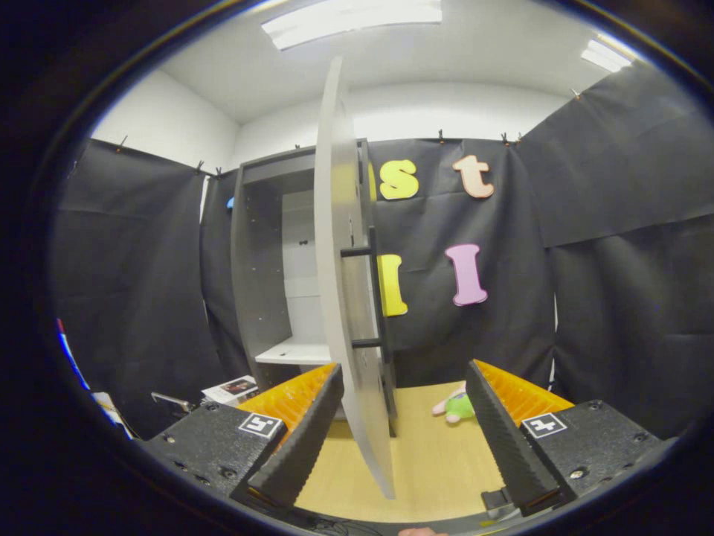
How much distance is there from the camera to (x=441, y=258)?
1029 millimetres

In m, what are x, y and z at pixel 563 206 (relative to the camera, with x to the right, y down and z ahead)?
(0.871, -0.319, 0.709)

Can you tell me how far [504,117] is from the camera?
103.4 centimetres

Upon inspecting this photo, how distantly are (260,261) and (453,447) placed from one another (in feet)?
2.790

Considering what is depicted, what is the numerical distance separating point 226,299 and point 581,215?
5.693ft

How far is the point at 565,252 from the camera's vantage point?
2.452ft

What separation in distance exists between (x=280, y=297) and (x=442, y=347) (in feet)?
2.475

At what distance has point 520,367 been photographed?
89.5cm

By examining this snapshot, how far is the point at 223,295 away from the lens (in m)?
1.148

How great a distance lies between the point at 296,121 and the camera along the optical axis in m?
1.467

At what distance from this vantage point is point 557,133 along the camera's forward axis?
1.966 ft

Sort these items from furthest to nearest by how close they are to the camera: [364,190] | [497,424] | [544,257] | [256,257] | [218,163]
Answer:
[218,163]
[544,257]
[256,257]
[364,190]
[497,424]

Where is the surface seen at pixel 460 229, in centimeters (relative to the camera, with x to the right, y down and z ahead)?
(47.4, -20.7, 102.1)

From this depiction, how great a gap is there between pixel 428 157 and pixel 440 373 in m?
1.254

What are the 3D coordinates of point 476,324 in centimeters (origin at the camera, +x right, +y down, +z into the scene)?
(54.2, 29.8, 96.9)

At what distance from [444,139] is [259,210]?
1045 mm

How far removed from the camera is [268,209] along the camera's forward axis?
76.8 cm

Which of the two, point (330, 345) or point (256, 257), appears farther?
point (256, 257)

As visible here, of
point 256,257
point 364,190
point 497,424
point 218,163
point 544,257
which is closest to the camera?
point 497,424

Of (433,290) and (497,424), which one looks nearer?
(497,424)

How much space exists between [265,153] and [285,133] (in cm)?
22.7

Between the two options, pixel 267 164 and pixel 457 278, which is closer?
pixel 267 164

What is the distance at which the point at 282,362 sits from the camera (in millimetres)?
562
